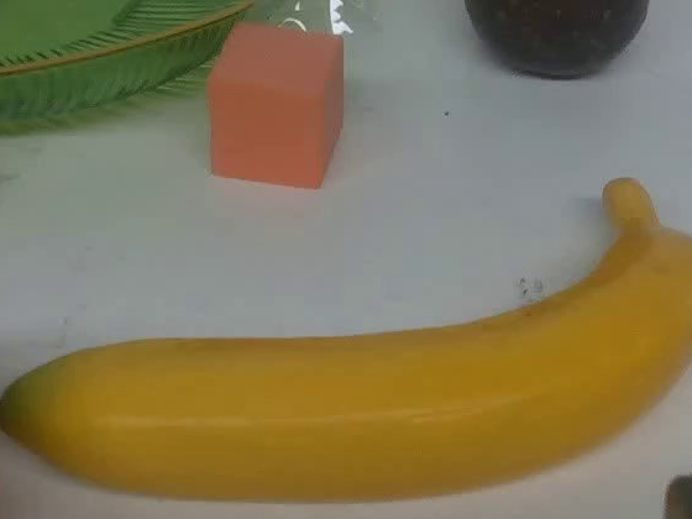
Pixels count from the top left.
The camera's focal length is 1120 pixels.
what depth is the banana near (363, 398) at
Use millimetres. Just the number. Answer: 255
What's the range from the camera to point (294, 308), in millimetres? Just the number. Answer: 320
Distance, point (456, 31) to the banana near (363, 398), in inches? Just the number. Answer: 8.5
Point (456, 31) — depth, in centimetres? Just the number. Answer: 43.1
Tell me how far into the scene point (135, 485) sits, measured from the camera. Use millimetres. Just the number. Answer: 262
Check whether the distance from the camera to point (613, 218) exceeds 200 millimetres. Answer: Yep
